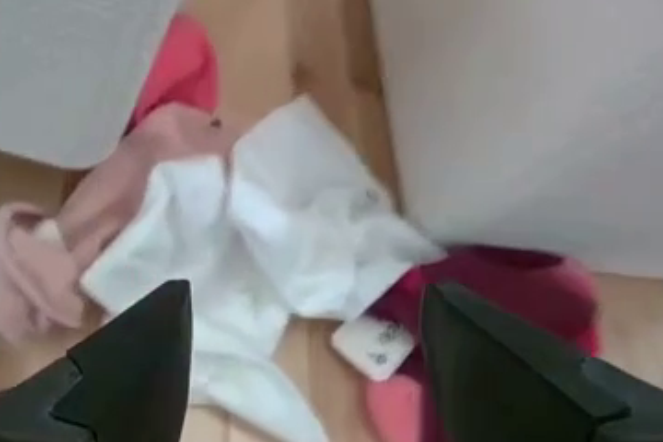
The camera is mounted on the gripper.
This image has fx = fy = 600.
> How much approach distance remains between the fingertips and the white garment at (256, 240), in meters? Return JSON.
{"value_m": 0.166}
